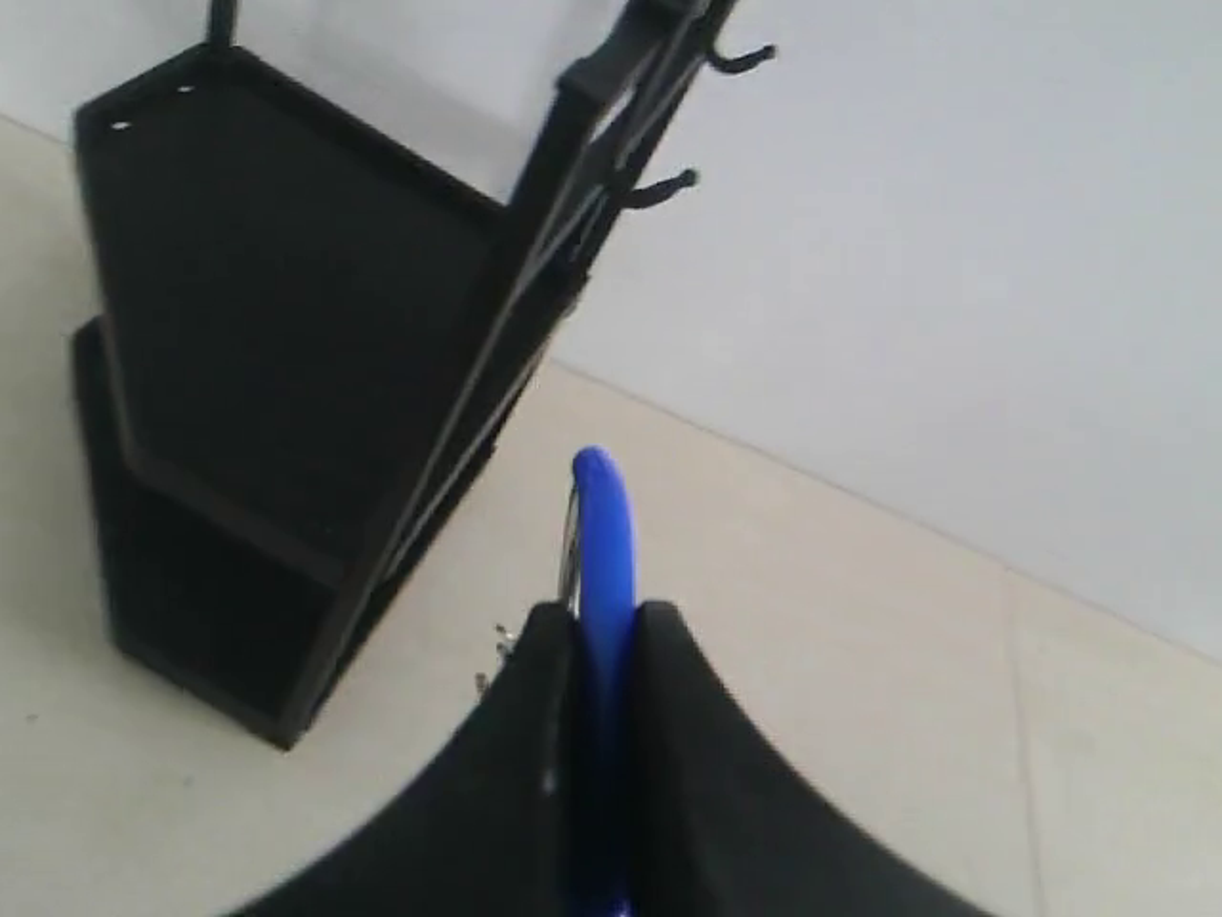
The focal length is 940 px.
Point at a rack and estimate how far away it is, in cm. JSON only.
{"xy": [289, 365], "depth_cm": 39.6}
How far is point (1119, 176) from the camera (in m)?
0.533
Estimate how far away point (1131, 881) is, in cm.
61.8
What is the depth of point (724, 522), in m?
0.677
